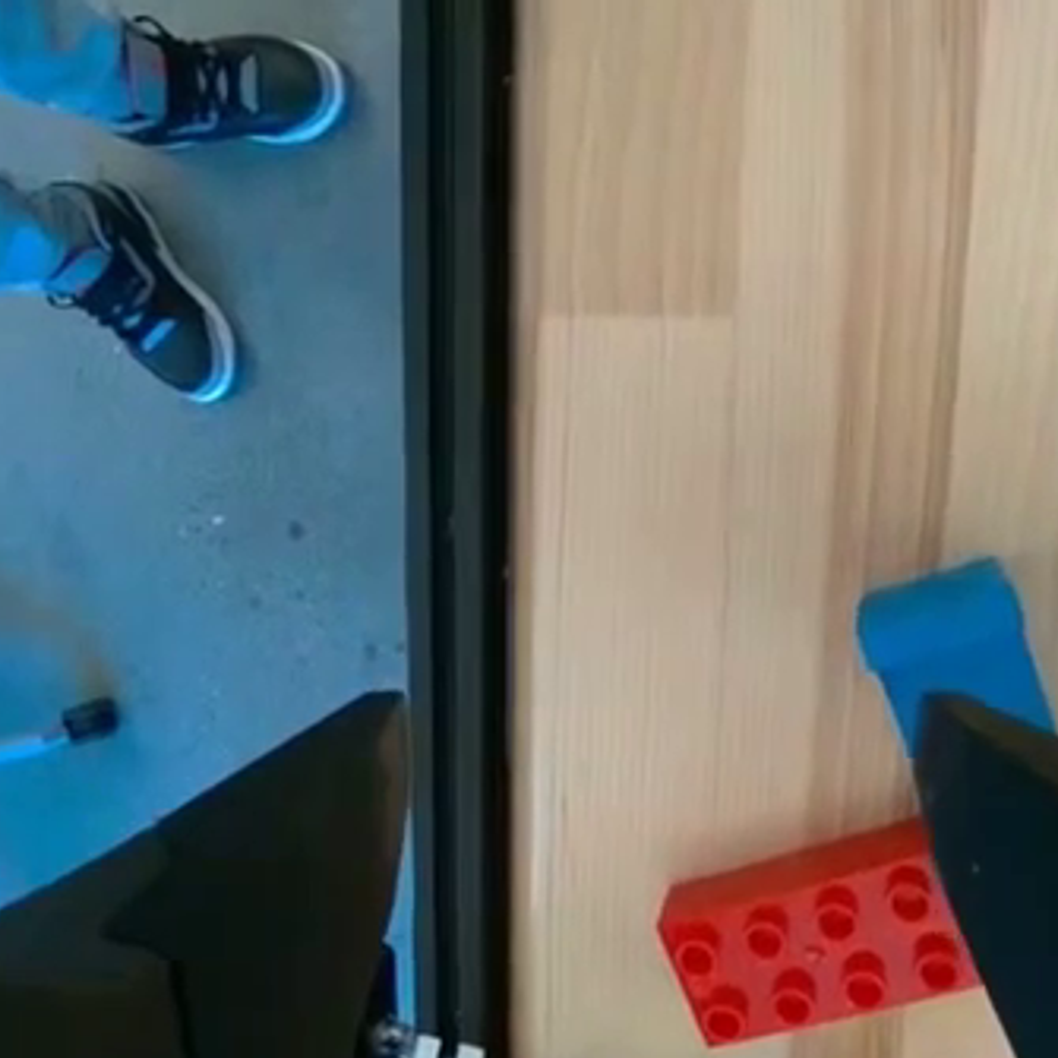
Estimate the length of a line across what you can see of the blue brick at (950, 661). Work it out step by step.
Actual size ≈ 3.0 cm
Edge pixels: (879, 681), (1029, 640)
Apparent size = √((1029 − 879)² + (681 − 640)²) = 156 px
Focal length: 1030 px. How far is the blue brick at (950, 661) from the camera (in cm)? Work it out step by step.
Distance from the camera = focal length × actual size / apparent size = 1030 × 3.0 / 156 = 19.8 cm
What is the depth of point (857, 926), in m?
0.22
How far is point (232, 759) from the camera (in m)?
1.25
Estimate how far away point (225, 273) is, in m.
1.15
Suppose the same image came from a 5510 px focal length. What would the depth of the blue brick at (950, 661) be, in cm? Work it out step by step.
Distance from the camera = focal length × actual size / apparent size = 5510 × 3.0 / 156 = 106.0 cm
